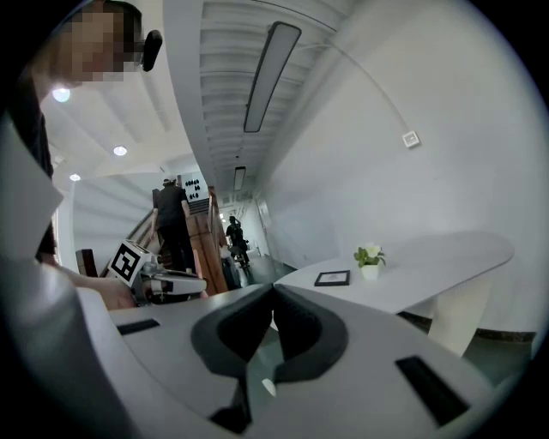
How far does point <296, 116> lie from the point of view of this shot? 1.42 metres.
Depth estimate for point <394, 239>, please. 0.76 metres.
Of point <244, 168> and point <245, 199>, which is a longer way from the camera? Point <245, 199>.
